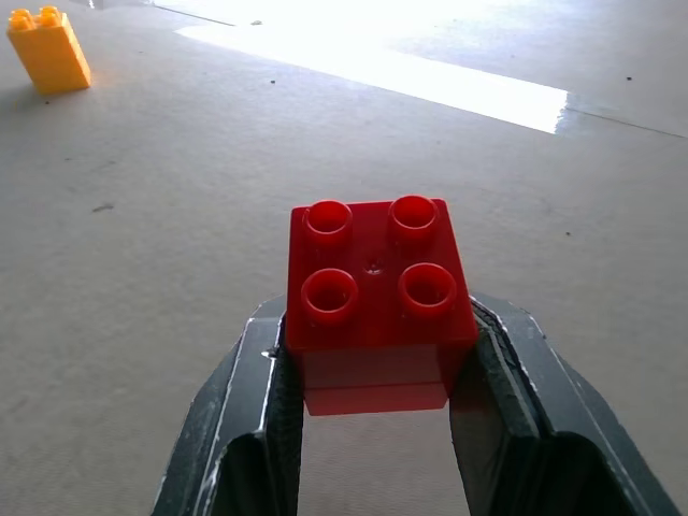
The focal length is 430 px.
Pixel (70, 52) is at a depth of 10.2 inches.
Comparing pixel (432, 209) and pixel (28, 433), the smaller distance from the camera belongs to pixel (432, 209).
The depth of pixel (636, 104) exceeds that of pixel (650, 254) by 2.9 inches.
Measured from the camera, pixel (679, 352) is 5.0 inches away.
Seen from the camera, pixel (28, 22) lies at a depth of 9.7 inches.
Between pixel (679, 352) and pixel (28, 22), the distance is 13.8 inches.
